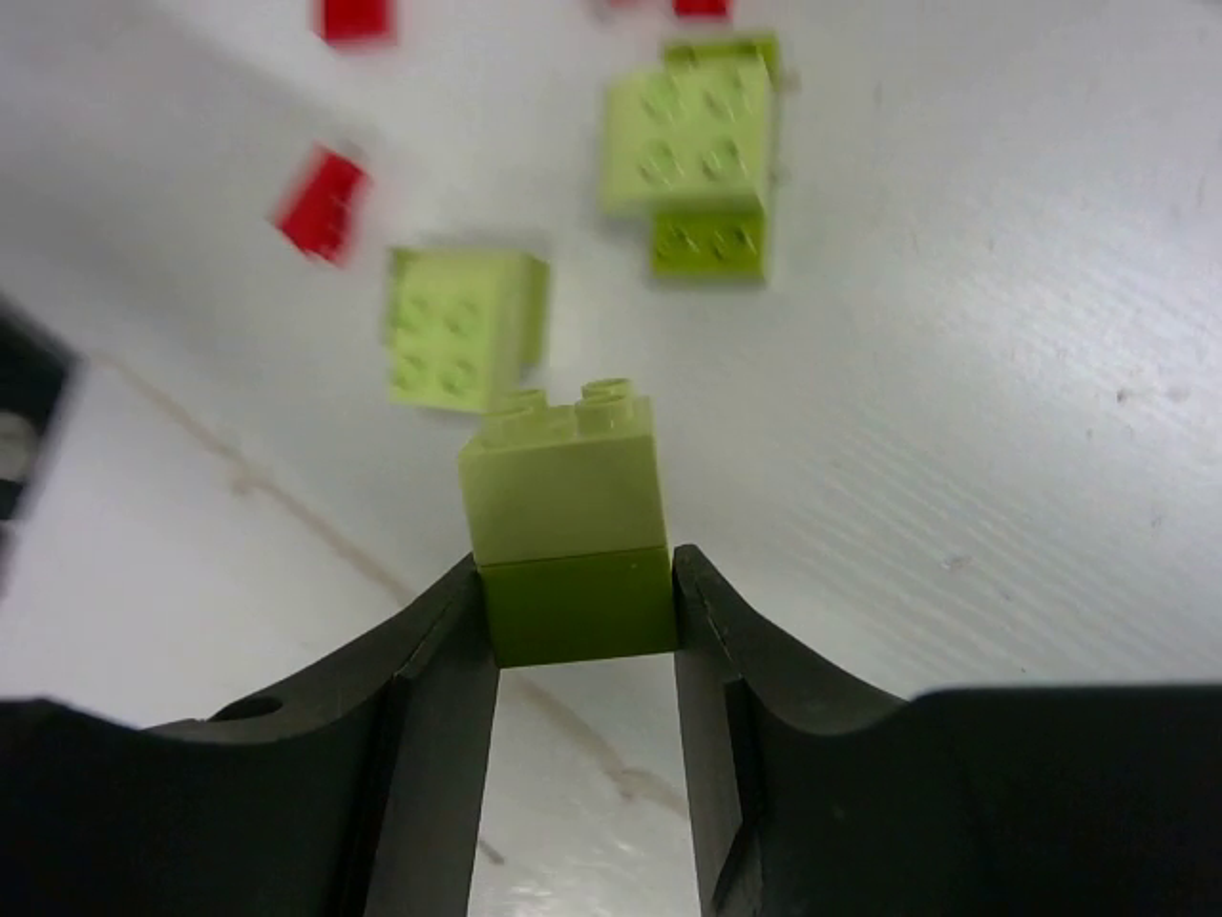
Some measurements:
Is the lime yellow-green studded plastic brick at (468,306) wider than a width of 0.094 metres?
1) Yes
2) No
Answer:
2
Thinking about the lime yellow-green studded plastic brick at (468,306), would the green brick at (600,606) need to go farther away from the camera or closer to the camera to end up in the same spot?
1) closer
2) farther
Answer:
2
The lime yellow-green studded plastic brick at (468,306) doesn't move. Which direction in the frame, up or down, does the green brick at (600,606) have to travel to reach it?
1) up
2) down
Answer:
1
